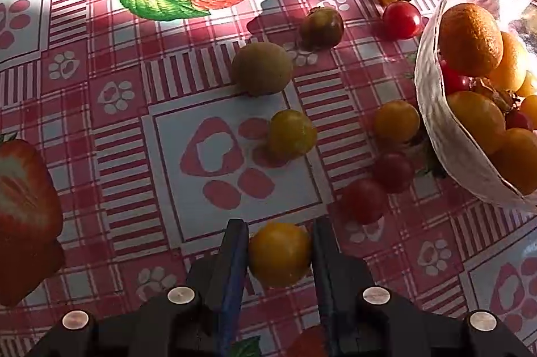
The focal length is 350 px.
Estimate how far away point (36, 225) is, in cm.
13.8
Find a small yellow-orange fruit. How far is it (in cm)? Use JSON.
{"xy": [279, 256], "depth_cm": 10.9}
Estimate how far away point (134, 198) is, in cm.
15.0
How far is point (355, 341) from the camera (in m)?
0.069
